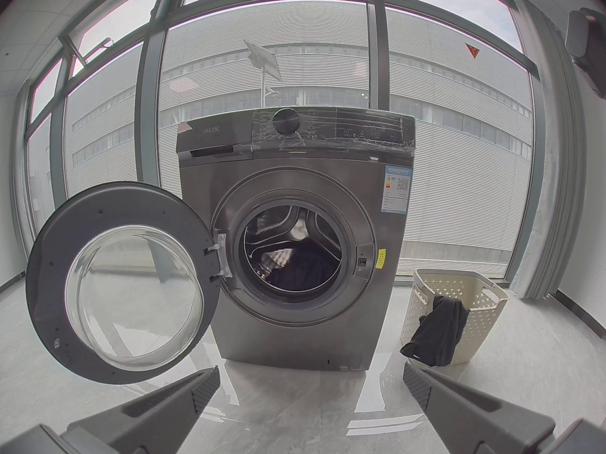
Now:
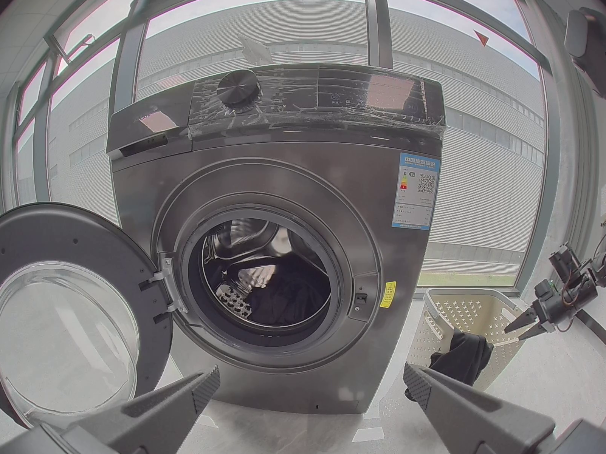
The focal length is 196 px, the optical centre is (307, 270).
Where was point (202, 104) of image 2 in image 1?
[260, 129]
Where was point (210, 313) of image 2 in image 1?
[248, 280]
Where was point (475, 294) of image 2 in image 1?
[457, 274]
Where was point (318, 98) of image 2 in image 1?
[336, 132]
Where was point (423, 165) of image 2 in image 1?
[400, 172]
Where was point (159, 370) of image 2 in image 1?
[207, 322]
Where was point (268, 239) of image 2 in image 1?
[289, 227]
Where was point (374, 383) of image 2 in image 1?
[374, 337]
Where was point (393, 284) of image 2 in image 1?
[383, 250]
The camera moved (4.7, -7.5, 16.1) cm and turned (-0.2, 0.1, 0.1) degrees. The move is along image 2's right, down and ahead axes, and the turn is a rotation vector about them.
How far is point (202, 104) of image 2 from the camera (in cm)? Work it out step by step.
Same point in image 1: (260, 129)
Lens distortion: too large to triangulate
Depth ≈ 21.1 cm
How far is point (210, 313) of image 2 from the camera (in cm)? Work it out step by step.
Same point in image 1: (248, 280)
Lens distortion: too large to triangulate
Depth ≈ 41.7 cm
